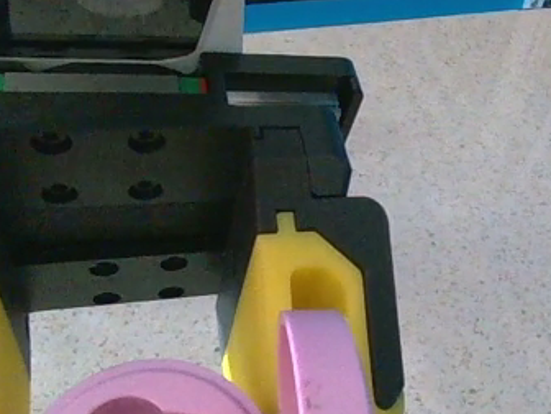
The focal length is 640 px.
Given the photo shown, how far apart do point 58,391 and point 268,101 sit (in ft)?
1.13

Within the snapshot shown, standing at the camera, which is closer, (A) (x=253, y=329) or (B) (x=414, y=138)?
(A) (x=253, y=329)

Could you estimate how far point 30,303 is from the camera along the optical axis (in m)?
0.15

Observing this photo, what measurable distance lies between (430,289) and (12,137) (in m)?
0.41

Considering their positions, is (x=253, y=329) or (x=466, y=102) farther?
(x=466, y=102)

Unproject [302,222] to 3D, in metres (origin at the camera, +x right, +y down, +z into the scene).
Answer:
(0.005, 0.003, 0.119)

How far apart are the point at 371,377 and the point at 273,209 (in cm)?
3.5

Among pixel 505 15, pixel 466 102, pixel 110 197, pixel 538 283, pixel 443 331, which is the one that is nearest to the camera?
pixel 110 197

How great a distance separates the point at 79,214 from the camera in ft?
0.44

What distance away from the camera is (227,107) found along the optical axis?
128mm

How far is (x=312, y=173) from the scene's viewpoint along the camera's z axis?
12.5 cm

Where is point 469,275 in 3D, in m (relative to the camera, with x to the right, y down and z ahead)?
(0.153, 0.054, 0.492)

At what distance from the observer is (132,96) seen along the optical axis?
0.12 meters

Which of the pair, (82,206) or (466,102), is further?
(466,102)

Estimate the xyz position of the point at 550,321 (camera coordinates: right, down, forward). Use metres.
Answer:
(0.208, 0.086, 0.462)

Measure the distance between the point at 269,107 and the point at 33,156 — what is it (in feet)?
0.14

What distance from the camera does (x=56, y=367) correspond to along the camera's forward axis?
437mm

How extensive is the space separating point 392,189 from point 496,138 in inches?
5.24

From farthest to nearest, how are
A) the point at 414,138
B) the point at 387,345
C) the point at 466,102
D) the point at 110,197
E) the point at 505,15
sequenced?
the point at 505,15, the point at 466,102, the point at 414,138, the point at 110,197, the point at 387,345

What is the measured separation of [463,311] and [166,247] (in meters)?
0.37

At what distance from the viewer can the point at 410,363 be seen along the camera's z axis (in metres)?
0.44

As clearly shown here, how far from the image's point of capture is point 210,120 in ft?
0.41

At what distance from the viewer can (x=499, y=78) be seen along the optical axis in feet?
2.22
